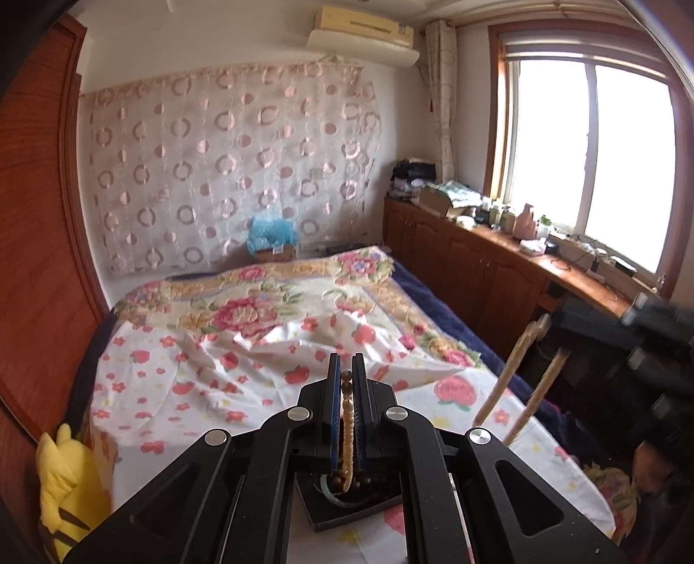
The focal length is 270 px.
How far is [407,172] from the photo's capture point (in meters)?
1.94

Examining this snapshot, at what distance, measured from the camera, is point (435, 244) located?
1.78 m

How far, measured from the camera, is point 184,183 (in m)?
1.51

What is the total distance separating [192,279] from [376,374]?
1.07m

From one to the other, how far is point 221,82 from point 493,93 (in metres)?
1.93

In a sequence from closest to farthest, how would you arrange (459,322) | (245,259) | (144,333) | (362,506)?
1. (362,506)
2. (144,333)
3. (459,322)
4. (245,259)

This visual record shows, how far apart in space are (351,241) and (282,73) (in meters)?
1.52

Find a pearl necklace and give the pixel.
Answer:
(347, 425)

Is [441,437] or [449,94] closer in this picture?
[441,437]

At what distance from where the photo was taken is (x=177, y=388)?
64.7cm

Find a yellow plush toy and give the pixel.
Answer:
(61, 486)

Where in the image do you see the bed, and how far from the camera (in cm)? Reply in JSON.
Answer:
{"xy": [260, 347], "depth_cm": 84.0}

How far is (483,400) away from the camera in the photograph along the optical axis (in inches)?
15.81

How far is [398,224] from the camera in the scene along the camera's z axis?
7.012ft

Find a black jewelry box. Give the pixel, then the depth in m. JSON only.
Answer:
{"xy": [347, 508], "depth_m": 0.244}

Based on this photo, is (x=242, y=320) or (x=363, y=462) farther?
(x=242, y=320)

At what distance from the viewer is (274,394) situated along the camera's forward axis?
70.6cm

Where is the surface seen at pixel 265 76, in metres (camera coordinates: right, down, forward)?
(-0.572, -1.541, 1.340)

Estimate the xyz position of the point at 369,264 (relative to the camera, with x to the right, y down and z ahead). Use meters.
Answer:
(0.125, -0.161, 1.420)

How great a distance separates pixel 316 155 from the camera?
180.9 centimetres

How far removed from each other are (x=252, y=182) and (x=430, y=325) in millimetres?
1569
